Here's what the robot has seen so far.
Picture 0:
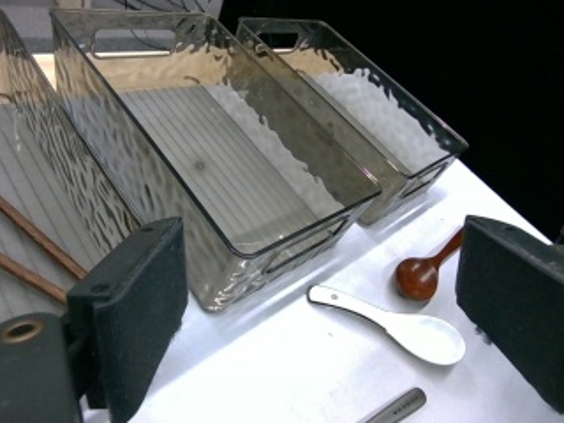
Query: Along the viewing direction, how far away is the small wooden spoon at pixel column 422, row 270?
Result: ~35.1 cm.
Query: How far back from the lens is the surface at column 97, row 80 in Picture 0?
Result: ~27.5 cm.
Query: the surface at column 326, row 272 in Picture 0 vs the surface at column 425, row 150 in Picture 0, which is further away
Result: The surface at column 425, row 150 in Picture 0.
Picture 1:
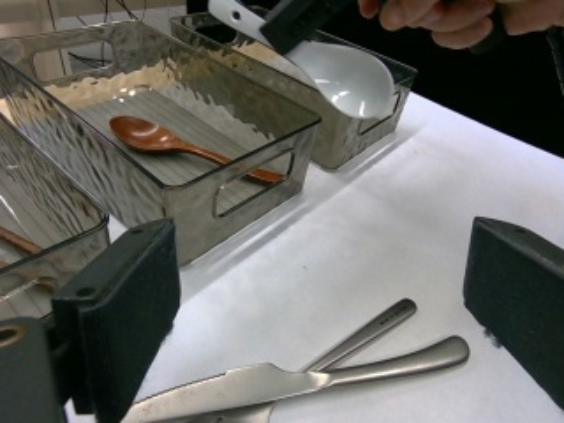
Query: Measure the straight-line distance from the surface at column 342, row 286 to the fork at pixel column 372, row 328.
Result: ~3.9 cm.
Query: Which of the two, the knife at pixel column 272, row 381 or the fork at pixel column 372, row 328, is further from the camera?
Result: The fork.
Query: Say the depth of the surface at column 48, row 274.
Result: ~18.6 cm.
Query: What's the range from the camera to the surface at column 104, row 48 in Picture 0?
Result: ~35.0 cm.
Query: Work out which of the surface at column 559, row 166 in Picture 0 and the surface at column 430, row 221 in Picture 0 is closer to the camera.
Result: The surface at column 430, row 221 in Picture 0.
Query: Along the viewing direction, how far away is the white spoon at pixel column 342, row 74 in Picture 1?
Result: ~25.2 cm.
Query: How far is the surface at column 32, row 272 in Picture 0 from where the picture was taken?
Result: ~23.1 cm.
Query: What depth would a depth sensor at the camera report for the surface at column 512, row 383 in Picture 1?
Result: ~24.6 cm.
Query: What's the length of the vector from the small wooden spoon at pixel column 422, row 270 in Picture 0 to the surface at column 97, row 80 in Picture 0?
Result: ~31.0 cm.
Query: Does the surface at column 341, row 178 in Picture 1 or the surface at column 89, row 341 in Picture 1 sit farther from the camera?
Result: The surface at column 341, row 178 in Picture 1.
